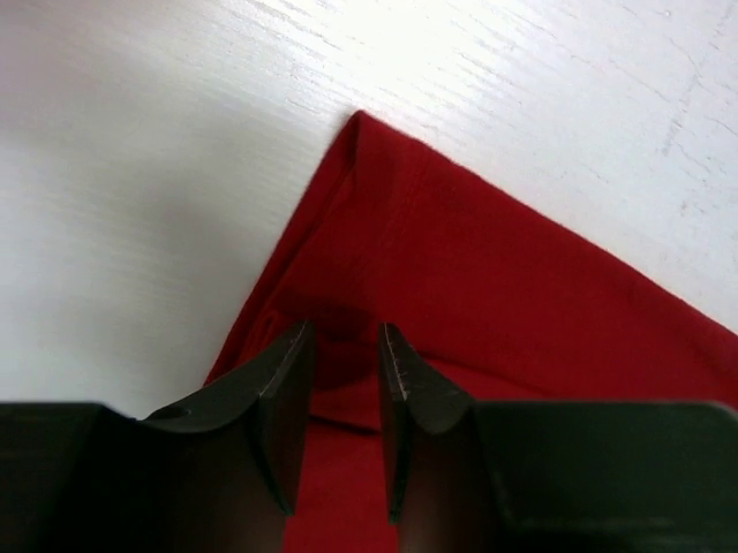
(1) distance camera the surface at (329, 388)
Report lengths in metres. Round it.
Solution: Roughly 0.17 metres
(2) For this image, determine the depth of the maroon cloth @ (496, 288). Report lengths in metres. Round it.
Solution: Roughly 0.17 metres
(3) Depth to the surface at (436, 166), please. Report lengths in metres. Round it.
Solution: Roughly 0.15 metres
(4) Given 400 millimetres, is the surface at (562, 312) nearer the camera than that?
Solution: Yes
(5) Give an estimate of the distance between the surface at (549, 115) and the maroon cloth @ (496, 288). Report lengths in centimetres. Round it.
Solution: Roughly 6 centimetres
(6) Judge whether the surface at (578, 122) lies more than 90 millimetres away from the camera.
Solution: Yes
